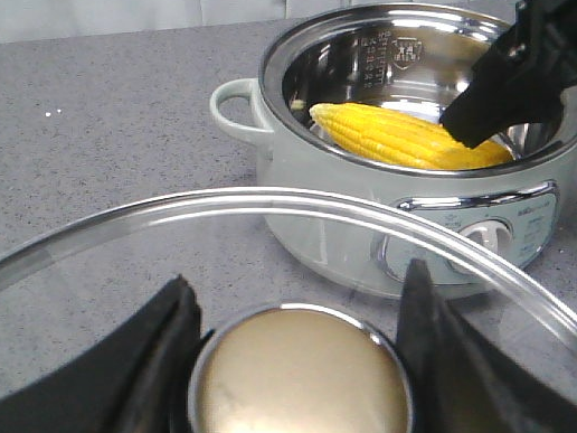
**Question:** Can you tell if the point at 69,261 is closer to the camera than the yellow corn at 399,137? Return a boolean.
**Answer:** true

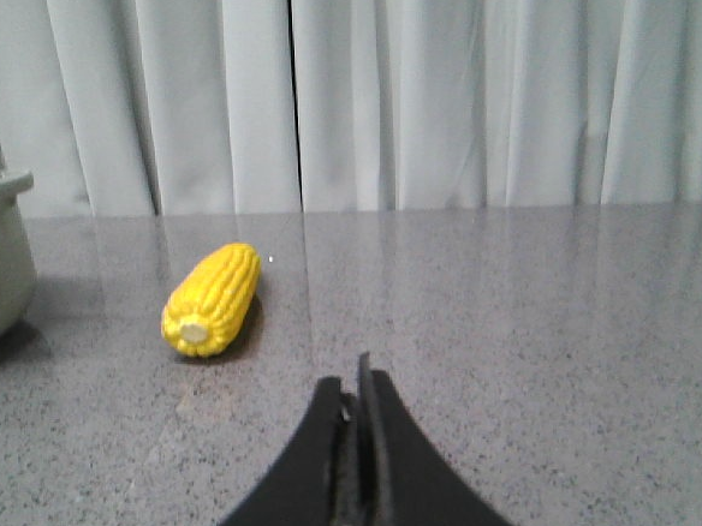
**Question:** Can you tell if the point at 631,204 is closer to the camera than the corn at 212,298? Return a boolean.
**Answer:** false

